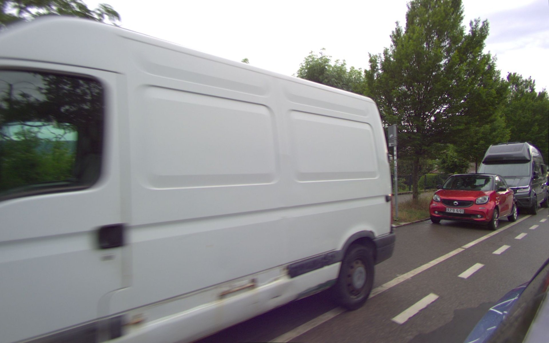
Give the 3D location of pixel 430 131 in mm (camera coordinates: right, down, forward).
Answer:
(6015, -1354, 10706)

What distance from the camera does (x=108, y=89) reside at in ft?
5.55

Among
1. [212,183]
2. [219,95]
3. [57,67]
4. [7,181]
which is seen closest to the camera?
[7,181]

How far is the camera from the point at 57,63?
1556 millimetres

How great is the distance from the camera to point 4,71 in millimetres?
1474

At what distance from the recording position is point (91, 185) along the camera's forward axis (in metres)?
1.55

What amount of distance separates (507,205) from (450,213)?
1707 mm

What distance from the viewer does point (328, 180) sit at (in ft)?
9.41

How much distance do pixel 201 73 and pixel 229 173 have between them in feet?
2.46

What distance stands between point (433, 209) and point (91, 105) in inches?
368

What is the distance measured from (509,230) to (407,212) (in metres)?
2.55

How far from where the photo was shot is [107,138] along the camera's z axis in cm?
161

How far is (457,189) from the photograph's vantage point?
8478 mm

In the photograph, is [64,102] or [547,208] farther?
[547,208]

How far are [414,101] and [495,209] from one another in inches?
153

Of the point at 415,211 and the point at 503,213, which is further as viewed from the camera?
the point at 415,211

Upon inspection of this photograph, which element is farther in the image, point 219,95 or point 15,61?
point 219,95

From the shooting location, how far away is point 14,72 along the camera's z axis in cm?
151

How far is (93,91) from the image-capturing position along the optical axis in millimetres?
1632

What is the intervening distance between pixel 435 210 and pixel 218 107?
8.59 m

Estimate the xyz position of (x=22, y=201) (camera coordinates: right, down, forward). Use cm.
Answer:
(-121, 16, 138)

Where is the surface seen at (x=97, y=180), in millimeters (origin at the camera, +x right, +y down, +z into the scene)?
(-971, 65, 1588)

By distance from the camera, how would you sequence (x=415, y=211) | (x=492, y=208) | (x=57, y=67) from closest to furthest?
(x=57, y=67), (x=492, y=208), (x=415, y=211)
